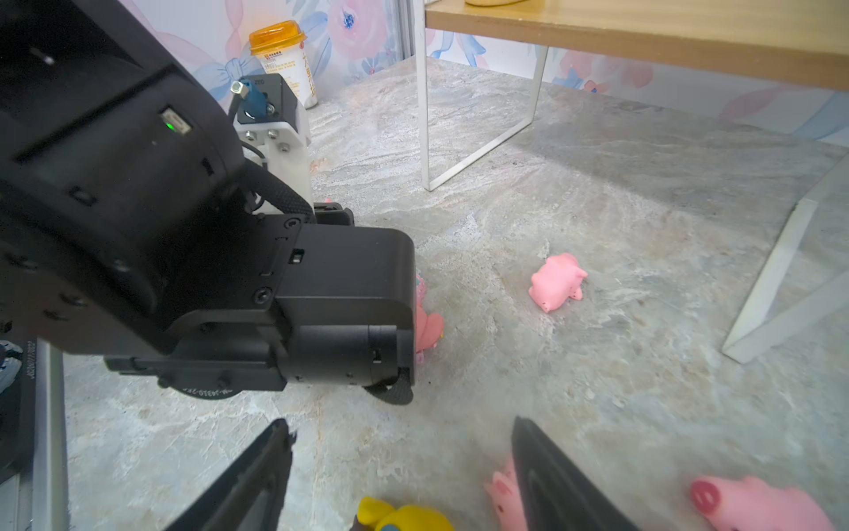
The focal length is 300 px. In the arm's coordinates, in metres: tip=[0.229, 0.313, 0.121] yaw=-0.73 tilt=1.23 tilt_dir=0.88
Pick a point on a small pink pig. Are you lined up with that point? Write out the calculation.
Small pink pig: pixel (555, 282)
Where the gripper would land, going straight down: (428, 497)
Gap right in the picture ≈ 0.103 m
Gap up in the picture ≈ 0.118 m
Picture right, in the arm's axes = (cos(yaw), sin(yaw)) = (cos(-0.73), sin(-0.73)) = (0.745, -0.667)
Picture up, in the arm's axes = (-sin(yaw), cos(yaw)) = (0.667, 0.745)
Move = gap right × picture right + gap up × picture up = 0.103 × (0.745, -0.667) + 0.118 × (0.667, 0.745) = (0.155, 0.019) m
Goal = tip + move = (0.229, 0.313) + (0.155, 0.019) = (0.384, 0.332) m
Length of the move = √(0.155² + 0.019²) = 0.156 m
Lined up (within 0.02 m)? 0.156 ≥ 0.02, so no
